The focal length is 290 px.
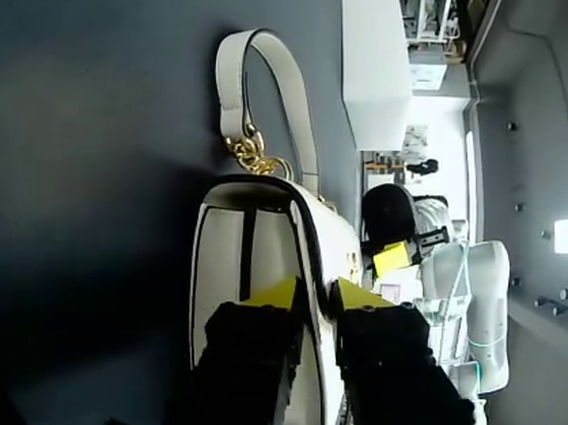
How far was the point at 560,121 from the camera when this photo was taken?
2.109 meters

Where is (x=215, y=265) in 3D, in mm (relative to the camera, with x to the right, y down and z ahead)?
(-31, 24, 127)

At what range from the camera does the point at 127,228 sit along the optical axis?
9.2cm

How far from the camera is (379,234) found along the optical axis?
378 mm

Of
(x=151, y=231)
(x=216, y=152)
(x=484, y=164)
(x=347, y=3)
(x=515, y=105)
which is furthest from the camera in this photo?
(x=484, y=164)

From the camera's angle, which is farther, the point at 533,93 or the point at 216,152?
the point at 533,93

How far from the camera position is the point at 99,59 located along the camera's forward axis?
70 millimetres

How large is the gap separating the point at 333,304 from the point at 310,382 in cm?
3.6

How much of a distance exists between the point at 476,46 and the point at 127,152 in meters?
5.383

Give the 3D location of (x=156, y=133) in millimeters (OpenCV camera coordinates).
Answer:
(-51, -29, 103)

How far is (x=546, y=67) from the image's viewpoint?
208.5 centimetres

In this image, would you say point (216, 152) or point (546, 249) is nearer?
point (216, 152)

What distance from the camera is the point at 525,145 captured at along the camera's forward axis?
2.996 meters

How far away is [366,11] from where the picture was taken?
0.560 metres

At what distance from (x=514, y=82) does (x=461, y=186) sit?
2.270 meters

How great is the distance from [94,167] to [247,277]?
0.262ft

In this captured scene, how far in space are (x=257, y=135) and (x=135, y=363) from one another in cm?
12.8

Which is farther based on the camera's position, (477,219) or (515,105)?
(477,219)

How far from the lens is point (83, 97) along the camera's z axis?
6.7 cm

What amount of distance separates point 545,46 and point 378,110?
3.733 meters

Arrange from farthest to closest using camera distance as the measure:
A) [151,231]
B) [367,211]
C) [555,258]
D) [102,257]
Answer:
1. [555,258]
2. [367,211]
3. [151,231]
4. [102,257]

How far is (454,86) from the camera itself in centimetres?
426.4

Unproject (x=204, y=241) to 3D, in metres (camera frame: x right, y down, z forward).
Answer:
(-0.036, 0.013, 0.127)
